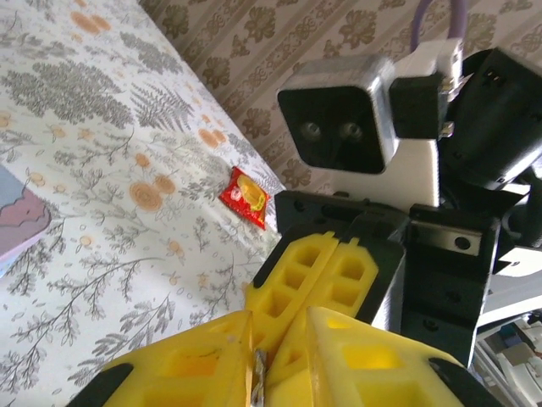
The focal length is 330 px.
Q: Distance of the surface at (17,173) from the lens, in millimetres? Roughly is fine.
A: ~272 mm
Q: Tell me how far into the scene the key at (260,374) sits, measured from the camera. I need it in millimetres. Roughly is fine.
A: ~102 mm
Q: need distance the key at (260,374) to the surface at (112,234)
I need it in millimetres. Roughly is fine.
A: ~254 mm
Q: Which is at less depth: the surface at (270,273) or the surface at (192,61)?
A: the surface at (270,273)
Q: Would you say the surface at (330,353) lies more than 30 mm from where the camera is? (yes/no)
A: yes
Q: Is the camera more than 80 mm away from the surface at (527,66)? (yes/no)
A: yes
